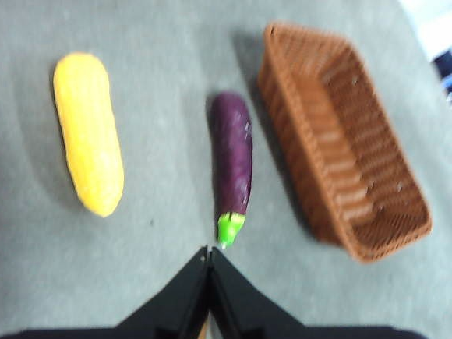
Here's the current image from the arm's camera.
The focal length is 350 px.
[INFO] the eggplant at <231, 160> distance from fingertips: 0.22 metres
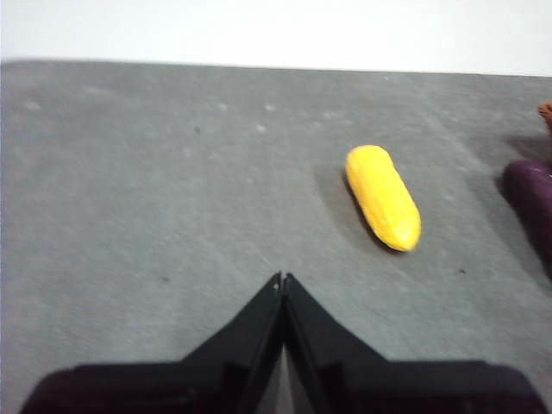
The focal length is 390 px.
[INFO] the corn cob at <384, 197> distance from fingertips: 0.20 metres
